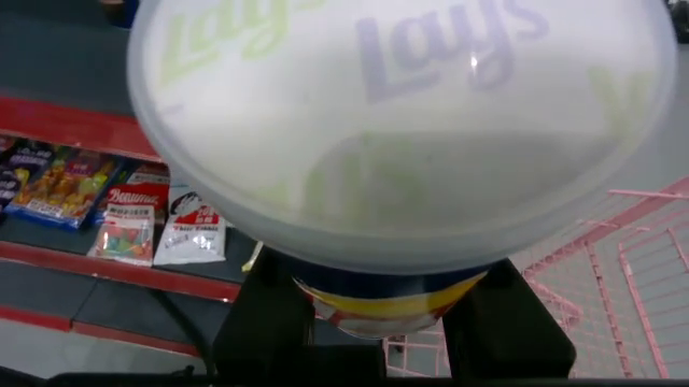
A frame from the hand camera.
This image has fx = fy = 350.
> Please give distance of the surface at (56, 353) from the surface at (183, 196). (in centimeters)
approx. 71 centimeters
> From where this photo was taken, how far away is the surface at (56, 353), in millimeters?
approx. 997 millimeters
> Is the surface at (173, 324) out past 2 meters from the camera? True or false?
false
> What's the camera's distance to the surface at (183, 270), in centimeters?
approx. 69 centimeters
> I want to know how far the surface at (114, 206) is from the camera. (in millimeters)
approx. 719 millimeters
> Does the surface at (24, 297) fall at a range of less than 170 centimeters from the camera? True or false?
true
